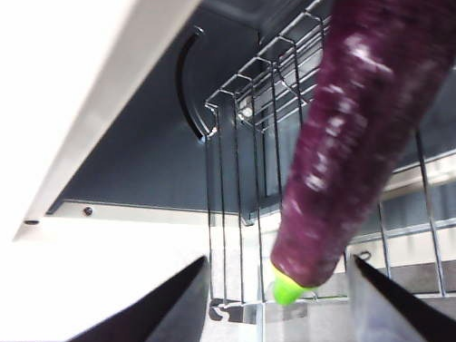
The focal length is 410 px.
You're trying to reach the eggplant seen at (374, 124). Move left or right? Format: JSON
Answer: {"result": "right"}
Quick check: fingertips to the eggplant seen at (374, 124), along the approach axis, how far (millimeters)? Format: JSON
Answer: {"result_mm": 19}
